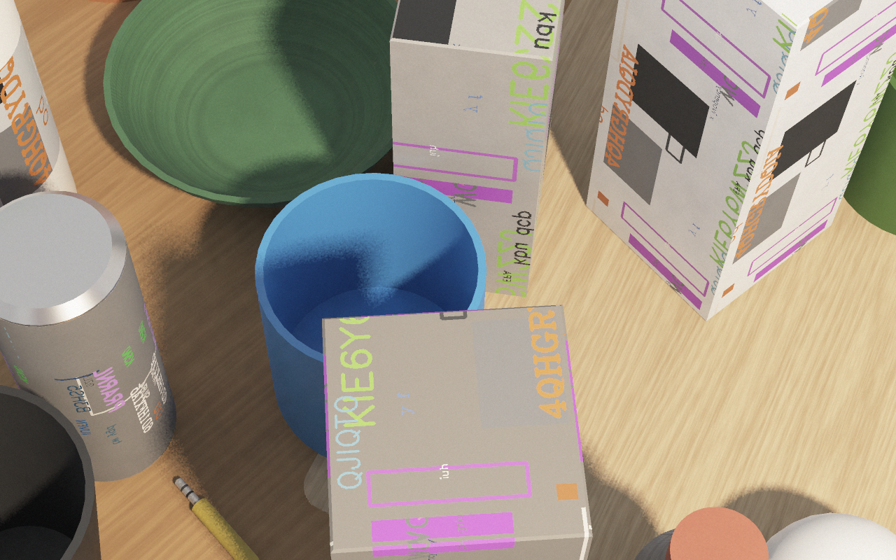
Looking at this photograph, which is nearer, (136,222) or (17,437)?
(17,437)

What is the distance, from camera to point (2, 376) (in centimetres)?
65.1

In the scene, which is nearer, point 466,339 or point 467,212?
point 466,339

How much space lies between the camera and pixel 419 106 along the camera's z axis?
0.57 meters

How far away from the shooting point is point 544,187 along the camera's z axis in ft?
2.30

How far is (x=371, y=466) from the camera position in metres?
0.42

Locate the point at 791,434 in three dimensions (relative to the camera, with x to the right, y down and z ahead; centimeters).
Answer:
(13.9, 6.2, 64.1)

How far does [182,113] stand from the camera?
714 millimetres

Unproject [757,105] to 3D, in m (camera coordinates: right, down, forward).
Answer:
(0.107, -0.060, 0.546)

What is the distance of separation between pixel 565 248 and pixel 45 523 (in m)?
0.24

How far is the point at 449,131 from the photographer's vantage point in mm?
578

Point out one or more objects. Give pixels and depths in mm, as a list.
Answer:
- bowl [253, 94]: 723 mm
- can [83, 329]: 525 mm

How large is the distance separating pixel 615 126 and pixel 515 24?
0.10m

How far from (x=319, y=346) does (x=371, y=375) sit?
0.23m

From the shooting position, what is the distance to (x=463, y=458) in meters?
0.42

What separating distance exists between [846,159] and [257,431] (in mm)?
262

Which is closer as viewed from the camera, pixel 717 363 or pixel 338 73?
pixel 717 363

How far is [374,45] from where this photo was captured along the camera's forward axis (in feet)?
2.35
